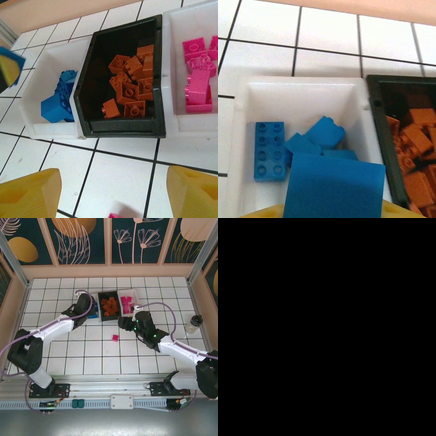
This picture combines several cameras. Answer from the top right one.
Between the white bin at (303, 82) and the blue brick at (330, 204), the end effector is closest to the blue brick.
